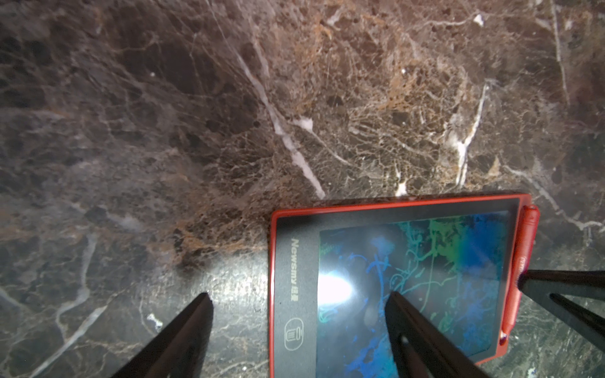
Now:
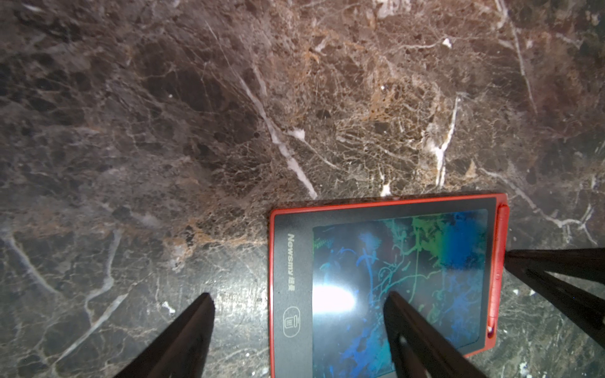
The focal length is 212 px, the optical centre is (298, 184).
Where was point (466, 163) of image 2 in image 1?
[490, 159]
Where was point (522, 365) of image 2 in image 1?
[530, 370]
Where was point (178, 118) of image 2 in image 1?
[162, 102]
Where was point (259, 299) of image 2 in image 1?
[258, 309]
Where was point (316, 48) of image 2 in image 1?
[328, 21]
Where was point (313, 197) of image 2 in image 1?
[320, 196]
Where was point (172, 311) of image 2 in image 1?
[159, 324]
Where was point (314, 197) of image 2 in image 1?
[321, 196]
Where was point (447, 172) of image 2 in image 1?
[469, 170]
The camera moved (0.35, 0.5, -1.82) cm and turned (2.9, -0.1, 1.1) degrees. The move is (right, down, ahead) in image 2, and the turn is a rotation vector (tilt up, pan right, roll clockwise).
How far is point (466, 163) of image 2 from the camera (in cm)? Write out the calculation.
Match in image 1: (490, 159)
Lens distortion: small
With the camera's turn undone = (490, 159) rotated by (-2.9, 0.1, -1.1) degrees = (489, 166)
Disparity in x = 489 - 466 = 23 px
Pixels from centre = 489 - 298 = 191 px
Depth = (focal length · move right - pixels from centre · move ahead) / disparity = (212 · 0.35 - 191 · (-1.82)) / 23 = (74.2 - (-347.62)) / 23 = 421.82 / 23 = 18.3 cm
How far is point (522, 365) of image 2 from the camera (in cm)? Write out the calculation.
Match in image 1: (530, 370)
Lens distortion: small, but non-square pixels can throw off triangulation
Estimated depth ≈ 23.3 cm
